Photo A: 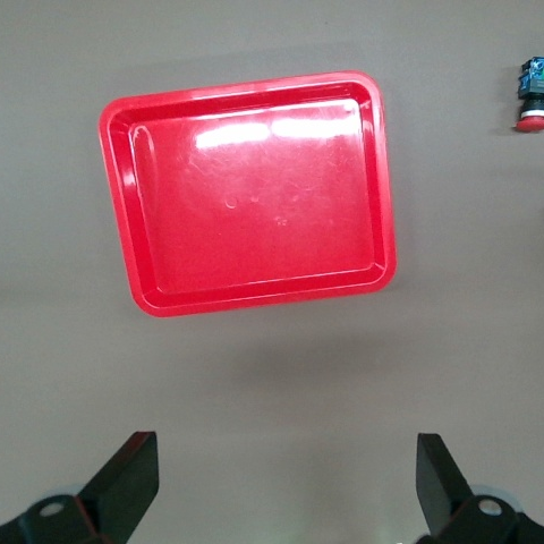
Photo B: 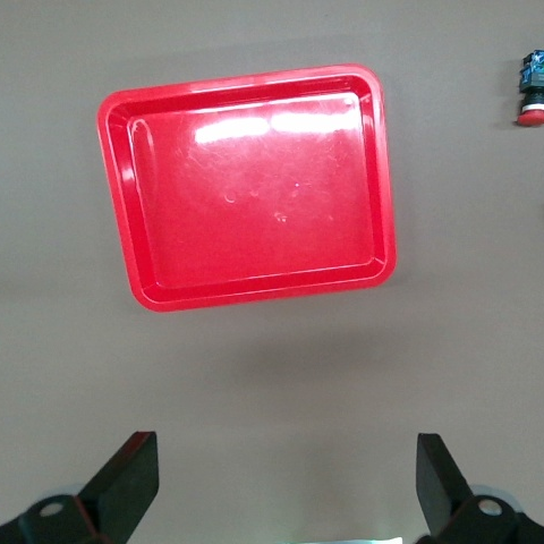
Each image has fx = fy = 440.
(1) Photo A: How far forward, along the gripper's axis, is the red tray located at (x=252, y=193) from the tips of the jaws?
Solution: 40.0cm
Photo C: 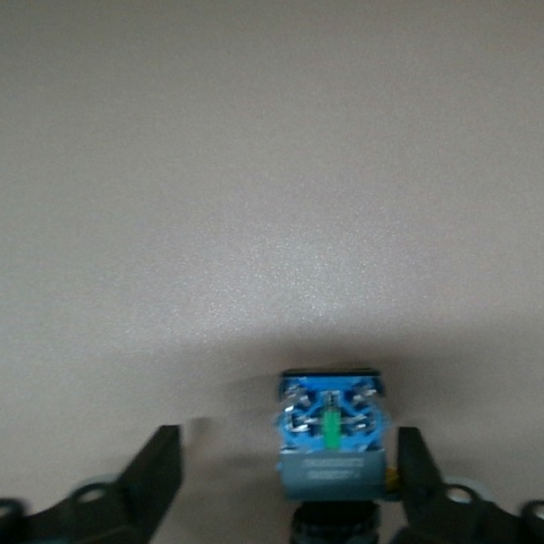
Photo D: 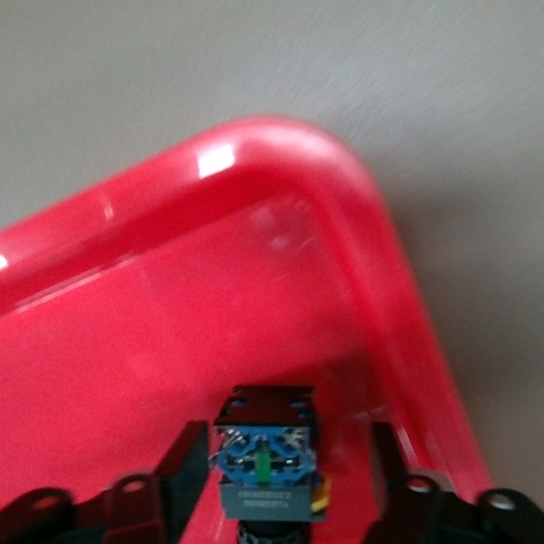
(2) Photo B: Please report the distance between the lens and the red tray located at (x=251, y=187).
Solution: 54.8cm
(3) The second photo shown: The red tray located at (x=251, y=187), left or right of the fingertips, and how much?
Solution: Left by 7.2cm
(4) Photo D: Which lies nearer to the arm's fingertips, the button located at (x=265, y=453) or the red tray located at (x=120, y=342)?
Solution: The button
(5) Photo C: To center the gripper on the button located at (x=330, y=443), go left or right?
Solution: Right
